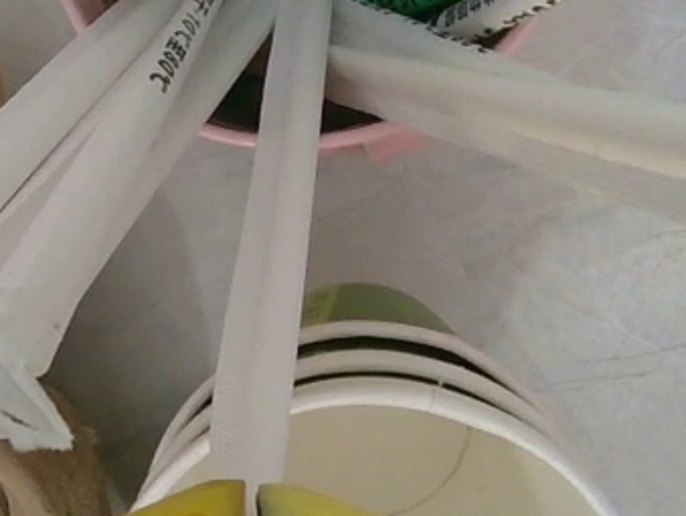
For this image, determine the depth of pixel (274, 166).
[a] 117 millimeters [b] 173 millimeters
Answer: [a]
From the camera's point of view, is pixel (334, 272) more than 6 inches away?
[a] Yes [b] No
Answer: [a]
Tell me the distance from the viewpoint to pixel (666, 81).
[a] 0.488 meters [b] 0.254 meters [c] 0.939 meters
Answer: [b]
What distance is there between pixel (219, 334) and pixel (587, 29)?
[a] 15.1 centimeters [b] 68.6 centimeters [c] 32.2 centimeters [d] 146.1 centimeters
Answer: [a]
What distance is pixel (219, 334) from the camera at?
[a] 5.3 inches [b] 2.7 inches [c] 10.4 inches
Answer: [c]
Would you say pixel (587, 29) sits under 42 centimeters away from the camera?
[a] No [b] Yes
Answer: [b]
